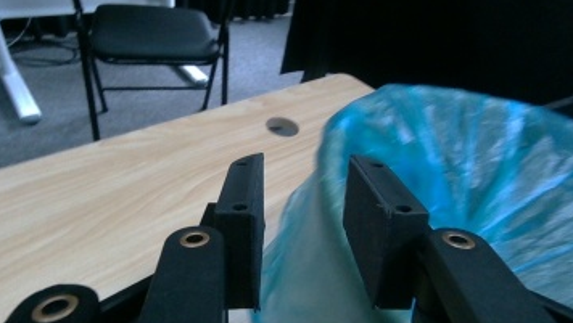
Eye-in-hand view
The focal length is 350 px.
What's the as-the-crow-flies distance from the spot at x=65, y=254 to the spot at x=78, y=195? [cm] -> About 7.2 centimetres
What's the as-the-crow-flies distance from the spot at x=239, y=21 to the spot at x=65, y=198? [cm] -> About 239.0 centimetres
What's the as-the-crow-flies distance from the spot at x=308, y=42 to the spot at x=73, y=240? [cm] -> About 144.6 centimetres
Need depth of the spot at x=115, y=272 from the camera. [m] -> About 0.293 metres
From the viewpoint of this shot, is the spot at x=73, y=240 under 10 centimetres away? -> Nope
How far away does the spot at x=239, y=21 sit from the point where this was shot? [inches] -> About 98.2 inches
